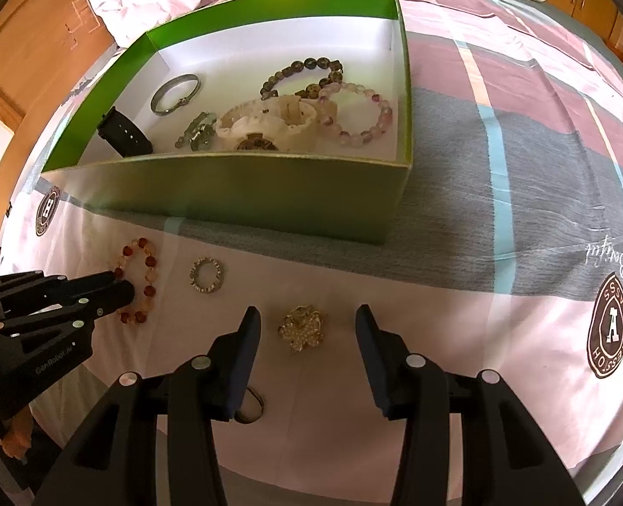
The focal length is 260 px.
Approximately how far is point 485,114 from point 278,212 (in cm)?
18.5

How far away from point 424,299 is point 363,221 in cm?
5.5

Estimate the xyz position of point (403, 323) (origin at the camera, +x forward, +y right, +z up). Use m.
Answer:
(0.126, 0.048, -0.037)

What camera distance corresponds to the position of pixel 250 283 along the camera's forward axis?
0.475ft

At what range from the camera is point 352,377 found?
12.2cm

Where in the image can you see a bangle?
[173,95]

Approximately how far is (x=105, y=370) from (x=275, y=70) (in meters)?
0.301

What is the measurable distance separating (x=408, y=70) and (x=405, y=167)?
52 mm

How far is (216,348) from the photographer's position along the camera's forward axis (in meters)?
0.087

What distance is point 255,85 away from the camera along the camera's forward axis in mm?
197

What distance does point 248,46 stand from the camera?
8.19 inches

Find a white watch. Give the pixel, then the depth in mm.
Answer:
(267, 121), 127 mm

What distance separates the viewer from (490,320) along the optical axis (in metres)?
0.116

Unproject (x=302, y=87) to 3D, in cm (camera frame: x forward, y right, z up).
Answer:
(18.7, -0.8, 13.9)

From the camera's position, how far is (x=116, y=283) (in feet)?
0.463

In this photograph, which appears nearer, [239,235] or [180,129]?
[239,235]

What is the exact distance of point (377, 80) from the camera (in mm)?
177

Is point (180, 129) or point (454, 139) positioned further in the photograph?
point (180, 129)

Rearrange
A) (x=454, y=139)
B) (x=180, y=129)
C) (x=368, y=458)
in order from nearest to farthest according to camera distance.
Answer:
(x=368, y=458), (x=454, y=139), (x=180, y=129)

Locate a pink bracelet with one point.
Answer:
[360,114]

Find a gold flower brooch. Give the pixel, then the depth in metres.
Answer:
(302, 327), 0.133 metres
